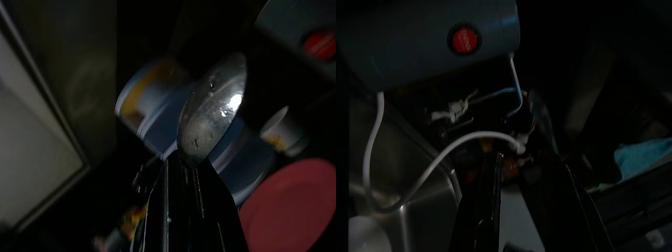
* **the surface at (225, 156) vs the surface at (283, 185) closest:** surface at (283, 185)
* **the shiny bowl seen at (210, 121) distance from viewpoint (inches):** 3.2
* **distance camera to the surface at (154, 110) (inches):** 21.5
